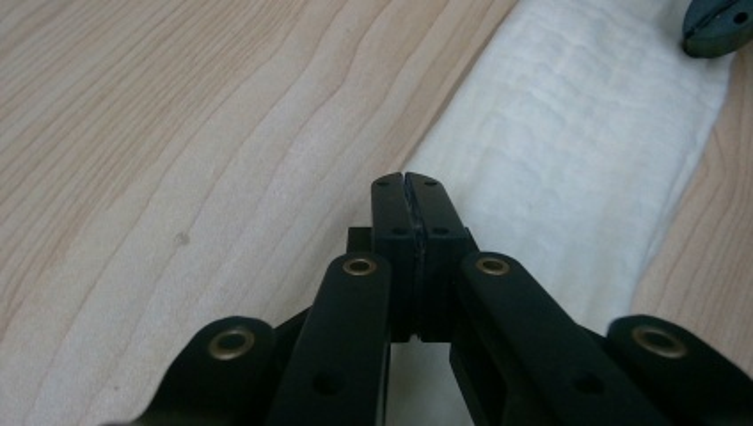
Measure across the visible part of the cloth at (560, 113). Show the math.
Physical span ≈ 8.0 cm
Edges: (478, 58), (681, 195)
Span in pixels = sqrt((681 - 478)^2 + (195 - 58)^2) = 245 px
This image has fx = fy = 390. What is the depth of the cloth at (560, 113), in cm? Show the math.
Depth = focal length * physical span / span in pixels = 390 * 8.0 / 245 = 12.7 cm
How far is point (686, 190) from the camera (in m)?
0.121
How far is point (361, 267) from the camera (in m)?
0.077
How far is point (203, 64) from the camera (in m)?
0.134
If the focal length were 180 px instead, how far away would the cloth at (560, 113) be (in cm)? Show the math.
Depth = focal length * physical span / span in pixels = 180 * 8.0 / 245 = 5.9 cm
